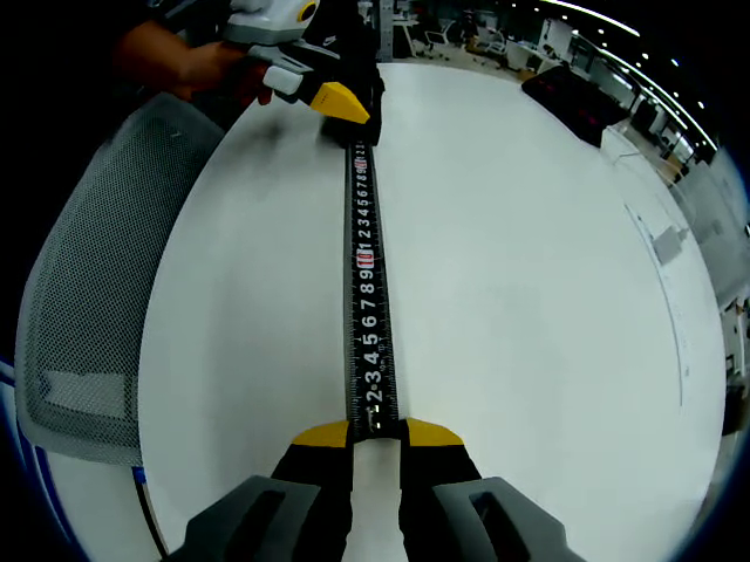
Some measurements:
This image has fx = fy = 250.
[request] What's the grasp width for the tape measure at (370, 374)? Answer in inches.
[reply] 0.9 in, roughly.
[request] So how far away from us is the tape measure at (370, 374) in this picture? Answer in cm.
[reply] The depth is 11.5 cm.
